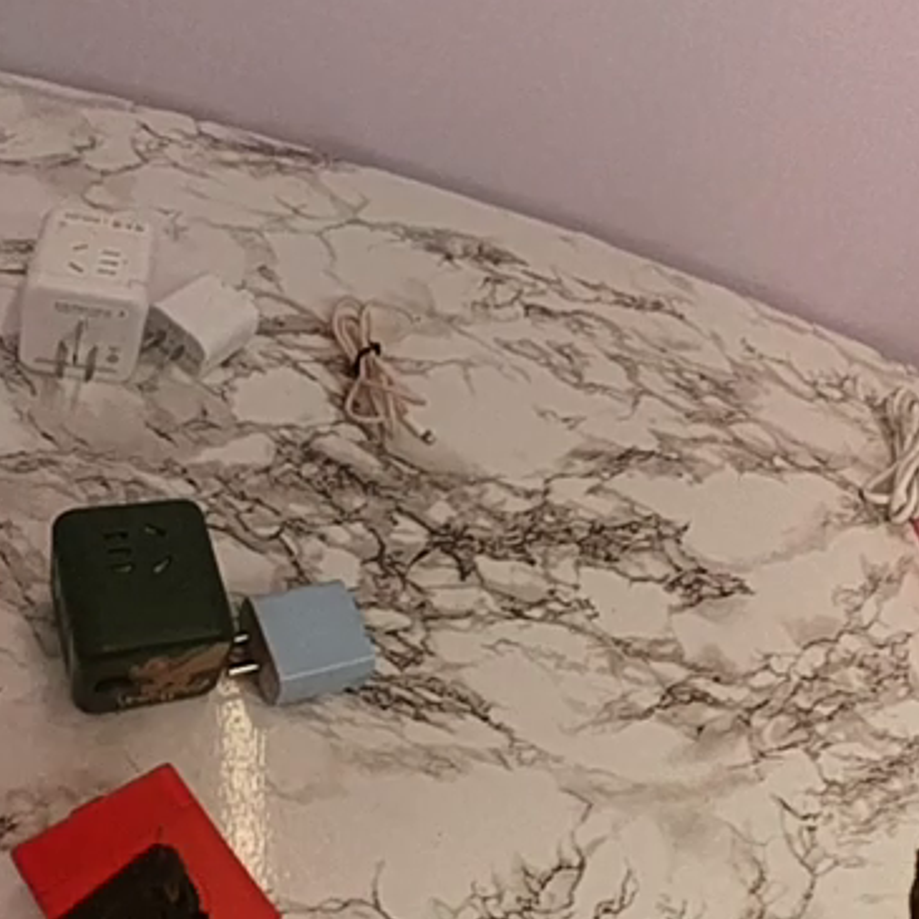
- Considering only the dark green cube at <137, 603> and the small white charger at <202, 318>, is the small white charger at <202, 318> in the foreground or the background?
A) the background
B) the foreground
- A
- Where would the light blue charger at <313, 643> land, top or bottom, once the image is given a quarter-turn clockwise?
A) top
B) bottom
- A
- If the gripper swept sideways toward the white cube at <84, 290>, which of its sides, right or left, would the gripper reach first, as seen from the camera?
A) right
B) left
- A
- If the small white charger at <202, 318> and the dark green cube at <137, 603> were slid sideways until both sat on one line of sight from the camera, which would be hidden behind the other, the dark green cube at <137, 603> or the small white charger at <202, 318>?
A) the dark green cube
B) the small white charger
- B
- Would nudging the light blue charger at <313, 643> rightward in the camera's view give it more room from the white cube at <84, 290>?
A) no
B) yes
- B
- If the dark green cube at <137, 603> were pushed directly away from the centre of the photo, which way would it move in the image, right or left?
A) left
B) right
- A
